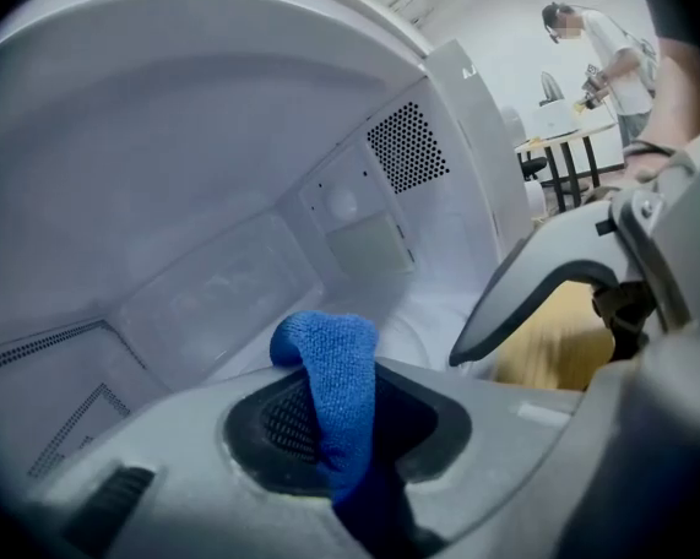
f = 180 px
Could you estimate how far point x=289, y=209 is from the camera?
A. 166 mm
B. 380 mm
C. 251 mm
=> C. 251 mm
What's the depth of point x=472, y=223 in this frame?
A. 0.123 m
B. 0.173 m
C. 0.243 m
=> A. 0.123 m
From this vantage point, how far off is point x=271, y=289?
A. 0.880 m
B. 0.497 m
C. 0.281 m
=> C. 0.281 m
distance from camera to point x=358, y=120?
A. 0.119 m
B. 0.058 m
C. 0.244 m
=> A. 0.119 m
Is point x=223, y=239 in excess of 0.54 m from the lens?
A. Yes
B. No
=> B. No
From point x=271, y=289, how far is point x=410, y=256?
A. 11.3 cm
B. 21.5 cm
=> B. 21.5 cm
